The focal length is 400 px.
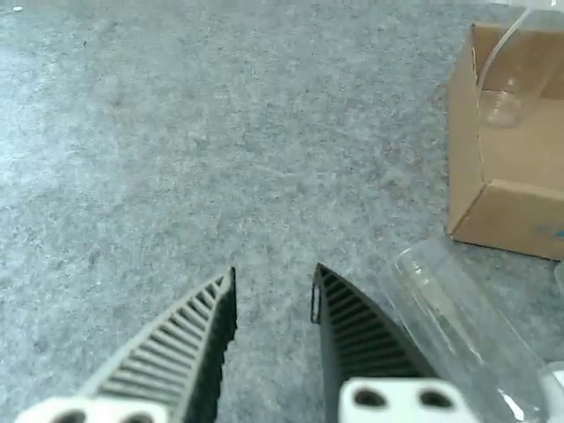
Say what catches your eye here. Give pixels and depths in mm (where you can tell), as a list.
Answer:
- boxed bottle (504, 99): 268 mm
- box (515, 207)

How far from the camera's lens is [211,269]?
20.8cm

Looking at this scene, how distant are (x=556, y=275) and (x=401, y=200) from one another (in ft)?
0.285

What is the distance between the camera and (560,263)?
209mm

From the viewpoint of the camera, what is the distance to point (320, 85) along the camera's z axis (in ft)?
0.922

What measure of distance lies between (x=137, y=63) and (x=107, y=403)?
0.271m

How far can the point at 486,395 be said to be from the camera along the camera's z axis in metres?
0.183

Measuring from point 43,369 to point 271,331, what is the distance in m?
0.109

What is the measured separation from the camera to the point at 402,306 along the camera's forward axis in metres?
0.204

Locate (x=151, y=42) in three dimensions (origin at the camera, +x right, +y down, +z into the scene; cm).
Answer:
(-9.9, -13.1, 30.5)

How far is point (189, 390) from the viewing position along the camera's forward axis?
0.081 meters

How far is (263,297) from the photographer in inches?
7.88

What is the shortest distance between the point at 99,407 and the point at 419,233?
0.610ft

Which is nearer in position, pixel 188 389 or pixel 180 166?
pixel 188 389

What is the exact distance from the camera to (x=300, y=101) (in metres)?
0.272

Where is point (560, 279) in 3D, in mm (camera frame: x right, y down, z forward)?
(144, 34, 205)

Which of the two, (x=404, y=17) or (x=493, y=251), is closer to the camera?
(x=493, y=251)

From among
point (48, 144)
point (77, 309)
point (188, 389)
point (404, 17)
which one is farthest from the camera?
point (404, 17)
